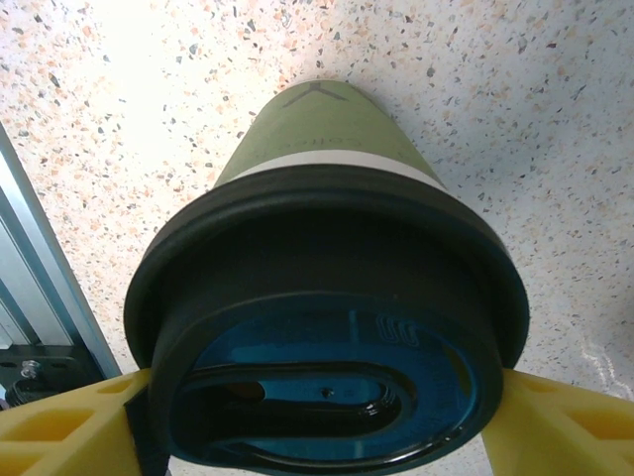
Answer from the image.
Who is nearer to the camera, the takeout coffee near (327, 327) or the spot at pixel (29, 181)? Between the takeout coffee near (327, 327) and the spot at pixel (29, 181), the lens is nearest to the takeout coffee near (327, 327).
Tell me how far into the scene the spot at pixel (228, 64) sits, measured from the camera. The spot at pixel (228, 64) is at a depth of 15.8 cm.
Estimate the distance between the camera and the black lid near (297, 258). Seen from the camera, the black lid near (297, 258) lies at a depth of 6.0 cm.
Estimate the real-world distance between the spot at pixel (228, 64) and the takeout coffee near (327, 327). The distance separating the spot at pixel (228, 64) and the takeout coffee near (327, 327) is roughly 13.3 cm.
Could you estimate how far the spot at pixel (556, 137) is from the camera? The estimated depth of the spot at pixel (556, 137) from the camera is 17.9 cm.
